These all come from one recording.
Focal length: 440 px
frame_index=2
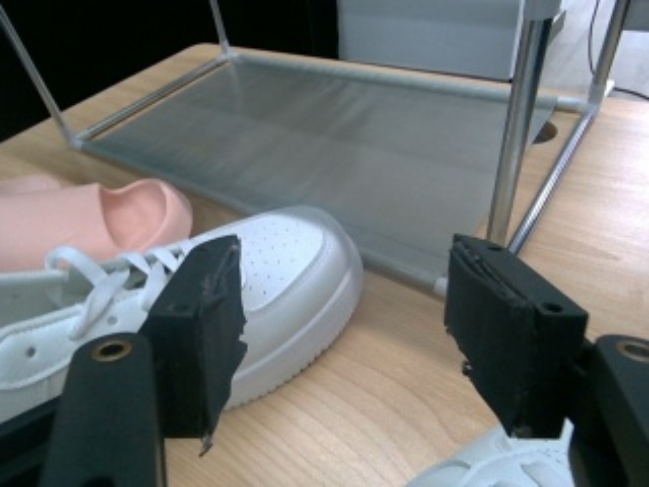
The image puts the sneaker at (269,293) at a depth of 22.1 cm.
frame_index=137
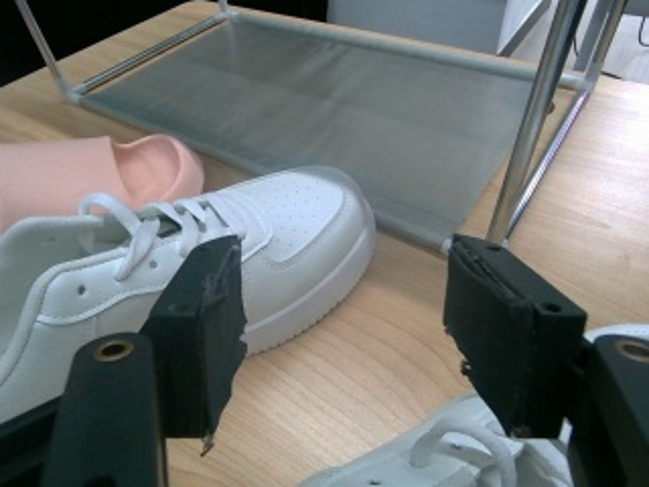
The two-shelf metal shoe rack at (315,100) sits 44.0 cm from the camera.
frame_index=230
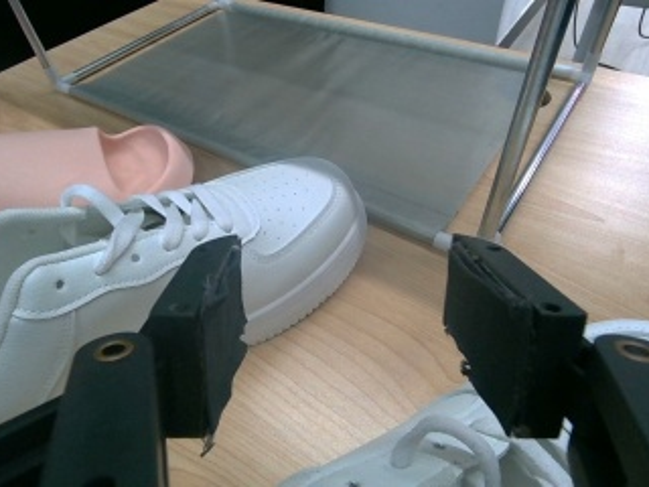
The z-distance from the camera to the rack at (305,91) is 43.2 cm.
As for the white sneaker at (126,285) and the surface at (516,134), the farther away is the surface at (516,134).
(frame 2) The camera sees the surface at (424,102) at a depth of 45.3 cm.
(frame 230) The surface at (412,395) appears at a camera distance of 22.8 cm.
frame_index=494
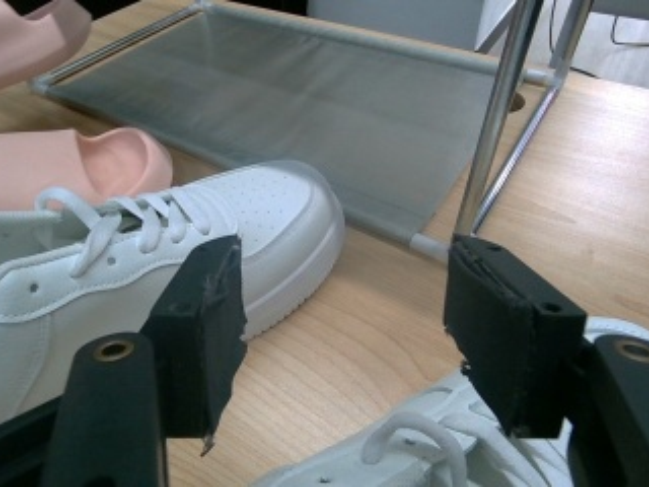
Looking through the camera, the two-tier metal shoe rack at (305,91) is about 43.5 cm away.
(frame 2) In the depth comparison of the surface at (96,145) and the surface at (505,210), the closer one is the surface at (505,210).
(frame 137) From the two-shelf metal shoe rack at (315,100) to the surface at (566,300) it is 39.9 cm.
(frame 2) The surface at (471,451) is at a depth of 15.4 cm.
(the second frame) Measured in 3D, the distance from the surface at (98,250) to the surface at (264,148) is 20.5 cm.
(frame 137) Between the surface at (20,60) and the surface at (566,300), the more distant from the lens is the surface at (20,60).
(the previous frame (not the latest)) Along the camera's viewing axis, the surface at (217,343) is 7.9 cm out.
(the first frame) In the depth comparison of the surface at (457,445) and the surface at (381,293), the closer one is the surface at (457,445).
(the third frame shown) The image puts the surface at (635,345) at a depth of 6.8 cm.
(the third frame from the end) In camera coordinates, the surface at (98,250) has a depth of 21.3 cm.
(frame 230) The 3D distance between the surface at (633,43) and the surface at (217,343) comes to 221.0 cm.
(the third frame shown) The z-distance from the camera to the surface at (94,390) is 5.9 cm.
